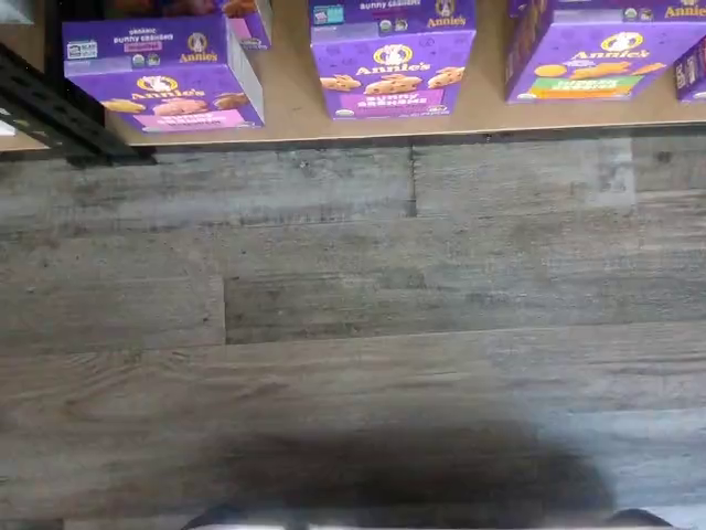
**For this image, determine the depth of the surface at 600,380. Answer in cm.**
Roughly 78.5 cm from the viewpoint.

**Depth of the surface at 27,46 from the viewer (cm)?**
75.4 cm.

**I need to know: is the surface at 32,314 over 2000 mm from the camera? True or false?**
false

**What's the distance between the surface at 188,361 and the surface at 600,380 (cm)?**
Just about 49.2 cm.

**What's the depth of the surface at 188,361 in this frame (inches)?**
Maybe 31.8 in.

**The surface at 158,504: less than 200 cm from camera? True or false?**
true

